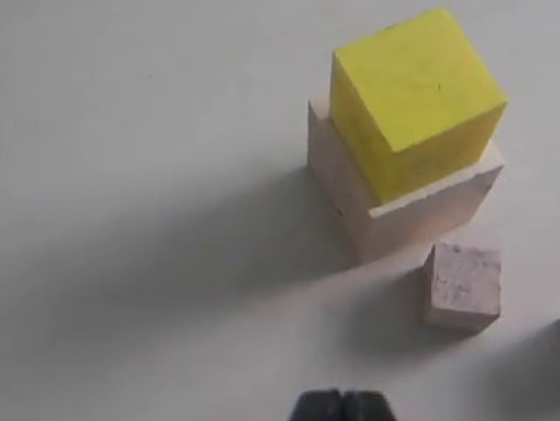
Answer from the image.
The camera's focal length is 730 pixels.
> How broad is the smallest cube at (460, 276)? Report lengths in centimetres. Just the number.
4.2
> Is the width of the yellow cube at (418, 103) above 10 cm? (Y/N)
N
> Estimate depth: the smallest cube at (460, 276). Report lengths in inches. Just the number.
15.9
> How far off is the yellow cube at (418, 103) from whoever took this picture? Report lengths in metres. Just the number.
0.327
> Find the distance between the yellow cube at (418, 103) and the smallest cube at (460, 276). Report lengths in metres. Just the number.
0.116
